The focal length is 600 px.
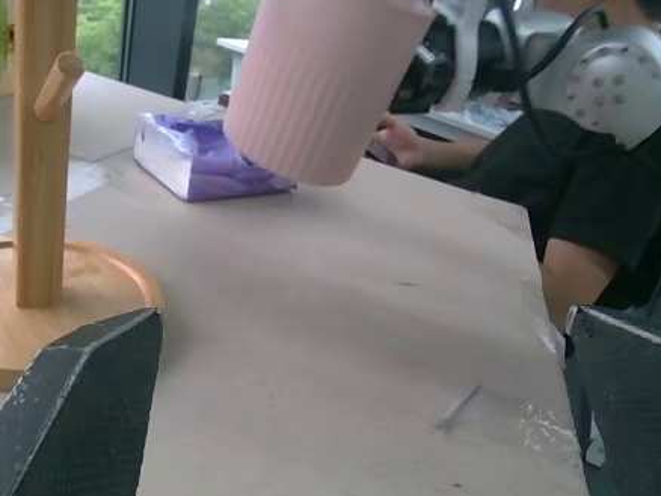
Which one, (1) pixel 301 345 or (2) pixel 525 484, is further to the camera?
(1) pixel 301 345

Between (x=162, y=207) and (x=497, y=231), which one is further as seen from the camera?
(x=497, y=231)

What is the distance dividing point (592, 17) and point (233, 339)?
0.979 ft

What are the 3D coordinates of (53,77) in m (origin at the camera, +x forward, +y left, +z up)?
(0.234, 0.109, 0.067)

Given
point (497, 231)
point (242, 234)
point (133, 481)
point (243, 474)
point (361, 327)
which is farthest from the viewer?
point (497, 231)

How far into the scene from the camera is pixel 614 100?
381mm

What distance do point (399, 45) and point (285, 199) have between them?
25.1 centimetres

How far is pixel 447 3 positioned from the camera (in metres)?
0.360

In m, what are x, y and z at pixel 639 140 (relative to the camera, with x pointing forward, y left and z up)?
(0.396, -0.201, 0.070)

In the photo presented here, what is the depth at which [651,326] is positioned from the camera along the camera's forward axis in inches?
3.24

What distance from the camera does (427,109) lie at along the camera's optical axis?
0.385 m

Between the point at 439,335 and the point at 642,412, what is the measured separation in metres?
0.312

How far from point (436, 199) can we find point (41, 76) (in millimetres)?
486

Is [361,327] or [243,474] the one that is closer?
[243,474]

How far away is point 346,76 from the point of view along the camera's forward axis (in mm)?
315

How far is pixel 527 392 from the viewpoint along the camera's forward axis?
351mm

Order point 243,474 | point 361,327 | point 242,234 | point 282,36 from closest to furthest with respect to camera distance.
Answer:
1. point 243,474
2. point 282,36
3. point 361,327
4. point 242,234

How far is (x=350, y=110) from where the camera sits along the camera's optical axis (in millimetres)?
327

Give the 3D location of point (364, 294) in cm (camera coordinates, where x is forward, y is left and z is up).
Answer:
(41.6, -2.3, -3.3)

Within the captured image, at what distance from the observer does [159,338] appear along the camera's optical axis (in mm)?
99

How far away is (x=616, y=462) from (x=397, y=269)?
38.1cm

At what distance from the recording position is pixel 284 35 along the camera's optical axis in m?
0.314
